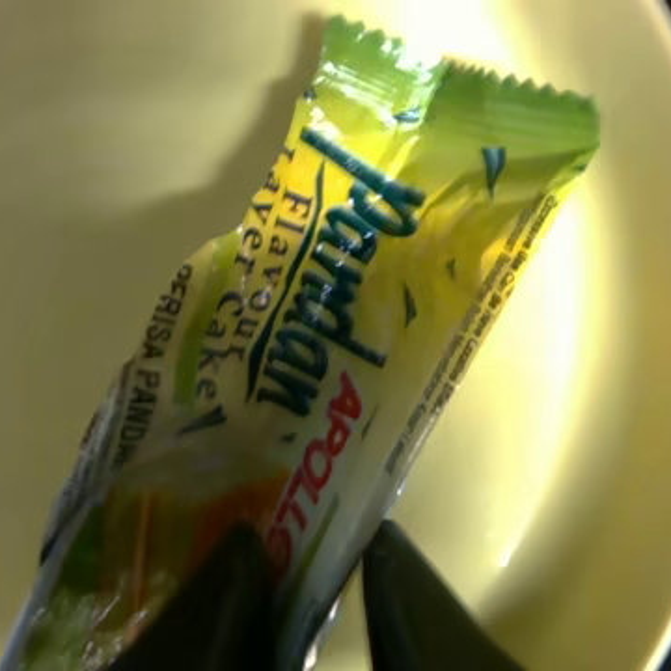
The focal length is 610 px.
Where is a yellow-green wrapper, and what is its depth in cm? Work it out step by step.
Location: (321, 323)
Endpoints: (157, 304), (414, 452)
Size in the image = √((414 − 157)² + (452 − 304)²) = 297 px
Physical size ≈ 4.1 cm
Depth = focal length × physical size / size in the image = 610 × 4.1 / 297 = 8.4 cm
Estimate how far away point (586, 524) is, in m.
0.100
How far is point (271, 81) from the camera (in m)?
0.100
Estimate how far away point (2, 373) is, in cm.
10.9
